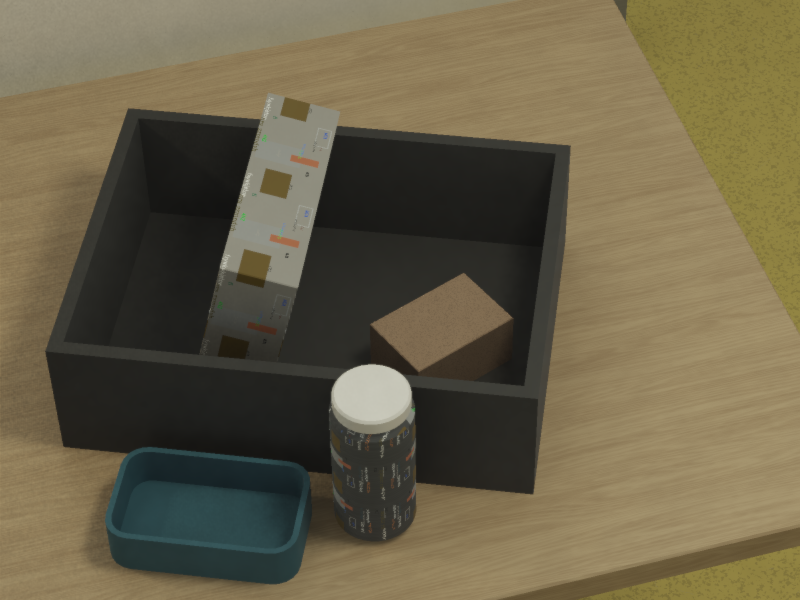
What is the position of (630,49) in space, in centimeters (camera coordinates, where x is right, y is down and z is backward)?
(23.2, -25.3, -222.3)

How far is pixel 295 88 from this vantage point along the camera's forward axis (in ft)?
7.179

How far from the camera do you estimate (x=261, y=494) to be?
182.8cm

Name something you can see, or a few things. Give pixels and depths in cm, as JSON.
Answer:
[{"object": "jar", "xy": [373, 452], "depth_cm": 170.8}, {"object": "box", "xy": [445, 334], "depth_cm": 187.8}]

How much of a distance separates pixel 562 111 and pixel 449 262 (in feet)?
0.784

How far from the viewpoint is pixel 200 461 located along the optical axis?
5.946ft

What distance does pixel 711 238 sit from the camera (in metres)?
2.034

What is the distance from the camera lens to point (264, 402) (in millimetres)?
1791

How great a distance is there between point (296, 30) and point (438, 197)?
0.361 metres

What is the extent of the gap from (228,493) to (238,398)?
89 millimetres

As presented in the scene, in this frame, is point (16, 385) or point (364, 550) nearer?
point (364, 550)

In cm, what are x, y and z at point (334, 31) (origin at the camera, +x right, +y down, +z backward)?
(-6.8, -27.9, -228.9)

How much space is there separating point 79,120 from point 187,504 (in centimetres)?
50.2

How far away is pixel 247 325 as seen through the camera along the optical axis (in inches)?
71.24

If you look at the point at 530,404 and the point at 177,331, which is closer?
the point at 530,404

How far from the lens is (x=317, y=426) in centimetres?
180.3

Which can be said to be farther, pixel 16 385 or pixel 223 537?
pixel 16 385

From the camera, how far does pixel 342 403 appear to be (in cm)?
170.1
